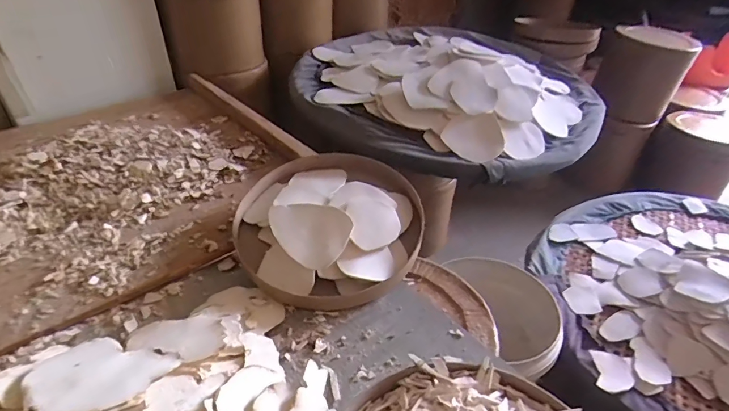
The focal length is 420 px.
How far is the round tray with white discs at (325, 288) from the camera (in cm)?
69.5
